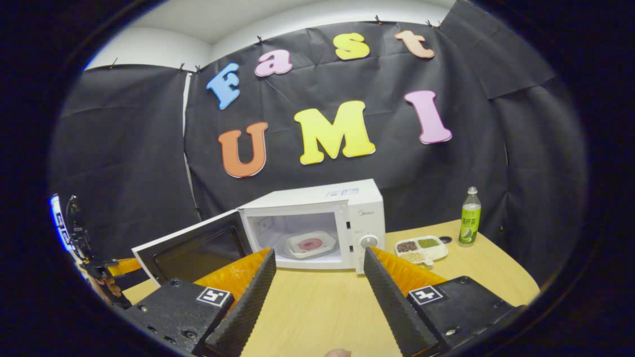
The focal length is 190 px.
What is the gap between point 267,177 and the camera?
853 millimetres

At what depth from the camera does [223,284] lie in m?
0.081

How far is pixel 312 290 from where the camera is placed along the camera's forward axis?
37.9cm

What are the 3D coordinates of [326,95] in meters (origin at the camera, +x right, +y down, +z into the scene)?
(0.045, -0.449, 0.776)

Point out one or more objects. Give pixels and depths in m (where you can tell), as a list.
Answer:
- green bottle [468, 216]
- round knob [368, 240]: 0.397 m
- microwave oven [339, 221]: 0.422 m
- white plate [311, 245]
- door [189, 250]
- divided snack tray [421, 248]: 0.470 m

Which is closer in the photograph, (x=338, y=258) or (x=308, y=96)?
(x=338, y=258)

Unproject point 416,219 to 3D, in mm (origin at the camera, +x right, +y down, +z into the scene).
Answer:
(438, 202, 698)

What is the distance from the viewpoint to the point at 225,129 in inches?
34.31

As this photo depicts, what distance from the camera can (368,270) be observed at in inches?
4.88

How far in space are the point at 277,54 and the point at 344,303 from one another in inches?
50.14

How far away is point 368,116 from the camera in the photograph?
74.0 centimetres

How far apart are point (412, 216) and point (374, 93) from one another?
2.133 feet

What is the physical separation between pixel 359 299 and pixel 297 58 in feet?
3.867

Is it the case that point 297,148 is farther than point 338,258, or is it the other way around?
point 297,148

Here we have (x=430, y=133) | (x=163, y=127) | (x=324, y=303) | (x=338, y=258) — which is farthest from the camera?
(x=163, y=127)

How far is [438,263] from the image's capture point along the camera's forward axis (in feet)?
1.189

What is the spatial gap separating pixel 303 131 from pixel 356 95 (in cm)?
31.7

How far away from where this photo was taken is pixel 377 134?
0.733 meters
